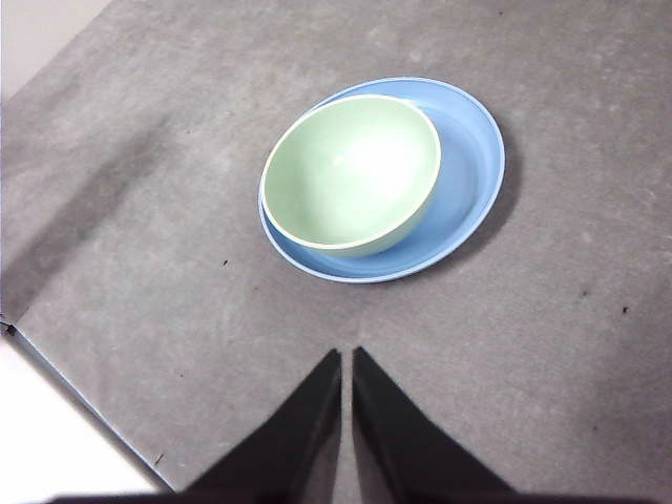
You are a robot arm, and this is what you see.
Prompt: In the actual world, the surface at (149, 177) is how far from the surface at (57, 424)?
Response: It comes to 24.4 centimeters.

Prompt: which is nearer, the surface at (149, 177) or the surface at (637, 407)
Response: The surface at (637, 407) is in front.

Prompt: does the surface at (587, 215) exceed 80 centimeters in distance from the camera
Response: No.

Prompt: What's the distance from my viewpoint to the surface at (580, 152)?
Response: 36.0 centimeters or so.

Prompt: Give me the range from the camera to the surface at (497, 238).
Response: The surface at (497, 238) sits about 34.6 centimeters away.

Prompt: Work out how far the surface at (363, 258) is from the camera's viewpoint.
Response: It's 36.6 centimeters away.

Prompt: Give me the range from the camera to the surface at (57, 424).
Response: Close to 37.9 centimeters.

